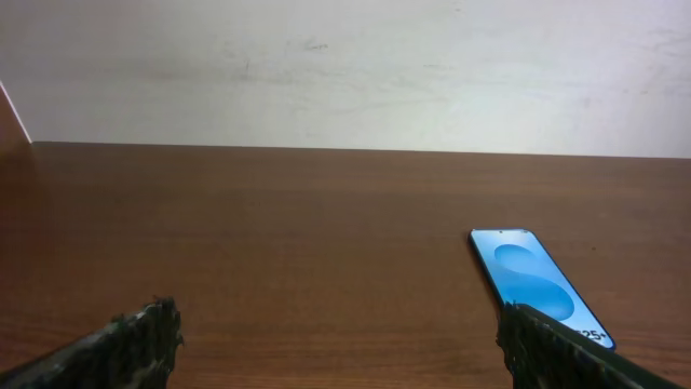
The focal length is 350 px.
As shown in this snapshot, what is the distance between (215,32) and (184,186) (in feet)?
0.791

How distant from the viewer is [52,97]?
23.27 inches

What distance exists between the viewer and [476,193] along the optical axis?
1.651 feet

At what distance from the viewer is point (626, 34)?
52.8cm

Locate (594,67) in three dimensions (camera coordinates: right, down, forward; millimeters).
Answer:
(396, -204, 553)

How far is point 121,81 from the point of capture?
22.65 inches

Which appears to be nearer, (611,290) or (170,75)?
(611,290)

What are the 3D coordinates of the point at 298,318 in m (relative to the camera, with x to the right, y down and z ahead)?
(-0.042, 0.107, 0.305)

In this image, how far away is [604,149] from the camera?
0.626 metres

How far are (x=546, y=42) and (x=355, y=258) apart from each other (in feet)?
1.492

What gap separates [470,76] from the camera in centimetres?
56.4

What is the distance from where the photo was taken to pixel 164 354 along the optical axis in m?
0.094

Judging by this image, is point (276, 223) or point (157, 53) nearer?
point (276, 223)

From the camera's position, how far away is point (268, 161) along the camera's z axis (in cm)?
58.2

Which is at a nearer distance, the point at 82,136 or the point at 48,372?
the point at 48,372

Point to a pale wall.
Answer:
(346,65)

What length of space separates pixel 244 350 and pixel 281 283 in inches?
3.01

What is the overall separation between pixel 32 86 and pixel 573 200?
872 millimetres
